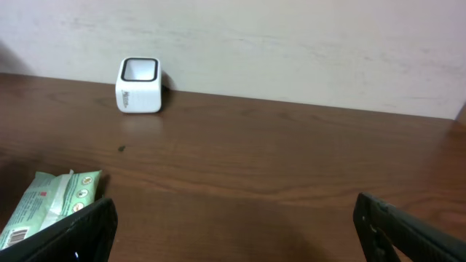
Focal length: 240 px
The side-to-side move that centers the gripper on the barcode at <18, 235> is twenty-one centimetres to the left.
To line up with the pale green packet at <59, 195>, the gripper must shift left.
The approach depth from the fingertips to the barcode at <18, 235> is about nine centimetres.
